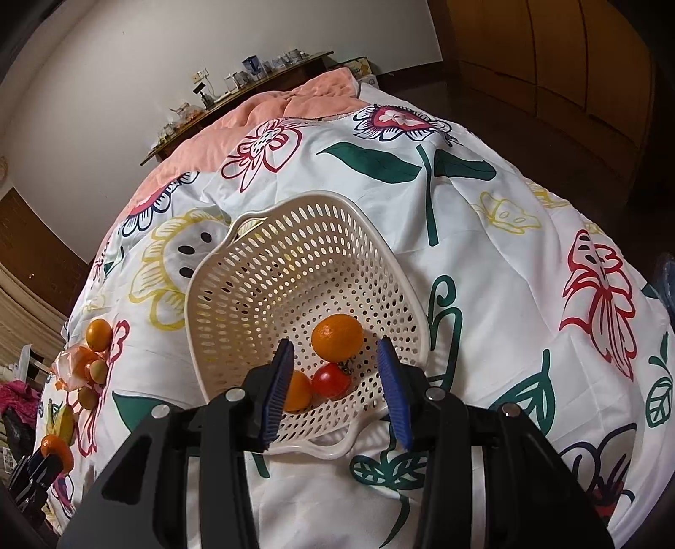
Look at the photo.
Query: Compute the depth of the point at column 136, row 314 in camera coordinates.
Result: 19.1 centimetres
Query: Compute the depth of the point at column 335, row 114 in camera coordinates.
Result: 59.6 centimetres
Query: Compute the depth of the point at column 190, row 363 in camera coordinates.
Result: 17.7 centimetres
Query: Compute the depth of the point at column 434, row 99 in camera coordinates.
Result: 200.8 centimetres
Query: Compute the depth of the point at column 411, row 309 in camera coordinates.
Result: 14.7 centimetres
